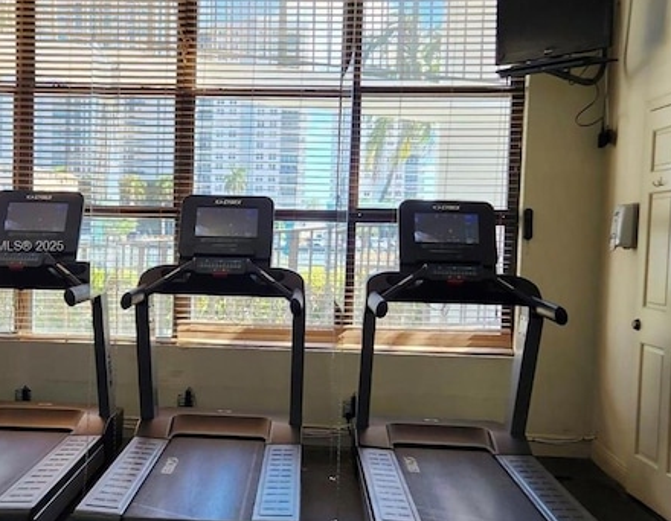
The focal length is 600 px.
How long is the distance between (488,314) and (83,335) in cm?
276

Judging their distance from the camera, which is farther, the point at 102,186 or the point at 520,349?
the point at 102,186

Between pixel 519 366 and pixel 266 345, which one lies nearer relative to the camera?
pixel 519 366

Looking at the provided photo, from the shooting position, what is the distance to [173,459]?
3131 millimetres

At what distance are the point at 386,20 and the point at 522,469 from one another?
2.89 m

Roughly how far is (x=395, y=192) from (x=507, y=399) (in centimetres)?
156

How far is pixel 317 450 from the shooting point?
391 centimetres

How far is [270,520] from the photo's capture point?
2.51 metres

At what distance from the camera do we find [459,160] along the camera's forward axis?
13.1ft

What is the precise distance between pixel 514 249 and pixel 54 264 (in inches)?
112

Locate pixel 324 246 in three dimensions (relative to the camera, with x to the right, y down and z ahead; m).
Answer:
(-0.07, -0.10, 4.08)

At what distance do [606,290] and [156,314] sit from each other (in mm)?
2973

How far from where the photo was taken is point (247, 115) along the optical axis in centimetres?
408

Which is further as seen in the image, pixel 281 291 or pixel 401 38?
pixel 401 38

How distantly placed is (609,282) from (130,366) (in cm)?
317

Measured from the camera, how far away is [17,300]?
4248 millimetres

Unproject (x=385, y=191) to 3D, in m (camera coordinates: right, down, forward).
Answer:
(0.34, -0.47, 4.02)

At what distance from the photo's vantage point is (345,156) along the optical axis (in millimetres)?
4045

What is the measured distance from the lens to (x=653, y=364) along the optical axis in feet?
10.4

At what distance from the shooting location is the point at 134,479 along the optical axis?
2.86 m

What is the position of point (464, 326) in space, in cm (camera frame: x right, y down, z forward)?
(88, 45, 405)
